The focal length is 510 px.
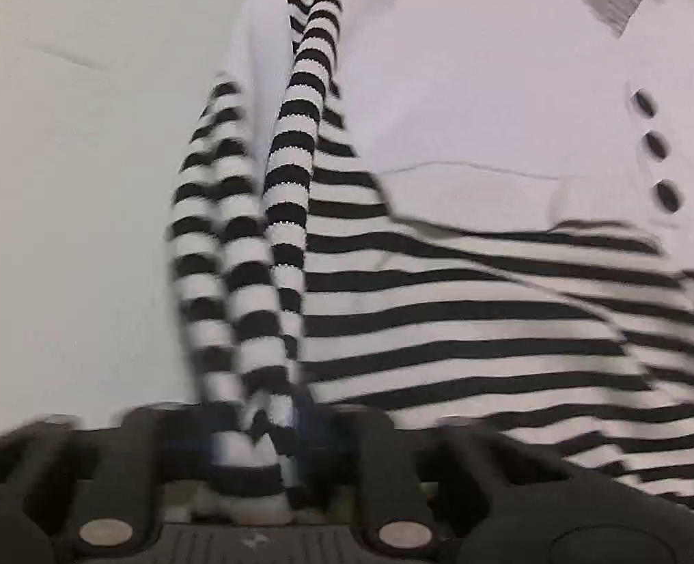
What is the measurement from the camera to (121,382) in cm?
14.1

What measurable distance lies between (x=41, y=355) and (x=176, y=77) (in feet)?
0.411

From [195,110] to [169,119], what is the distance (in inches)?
0.44

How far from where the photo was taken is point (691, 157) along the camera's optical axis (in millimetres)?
261

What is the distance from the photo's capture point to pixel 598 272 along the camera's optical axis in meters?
0.199

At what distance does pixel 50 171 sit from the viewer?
16.1 cm

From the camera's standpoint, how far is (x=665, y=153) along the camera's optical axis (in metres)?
0.252

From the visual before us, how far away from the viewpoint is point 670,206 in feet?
0.759

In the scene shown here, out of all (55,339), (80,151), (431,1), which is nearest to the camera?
(55,339)

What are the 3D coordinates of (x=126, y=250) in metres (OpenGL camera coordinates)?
(-0.073, 0.010, -0.158)

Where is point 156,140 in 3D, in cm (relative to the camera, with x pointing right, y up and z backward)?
(-7.1, 5.4, -17.7)

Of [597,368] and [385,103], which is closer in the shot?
[597,368]

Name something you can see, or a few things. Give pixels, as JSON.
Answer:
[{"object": "black-and-white striped garment", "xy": [479, 298]}]

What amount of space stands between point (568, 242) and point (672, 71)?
0.243 m

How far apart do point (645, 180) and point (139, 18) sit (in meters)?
0.267

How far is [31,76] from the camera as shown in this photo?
0.572ft

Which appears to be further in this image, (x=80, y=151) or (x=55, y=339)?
(x=80, y=151)

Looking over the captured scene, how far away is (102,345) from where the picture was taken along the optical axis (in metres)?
0.144
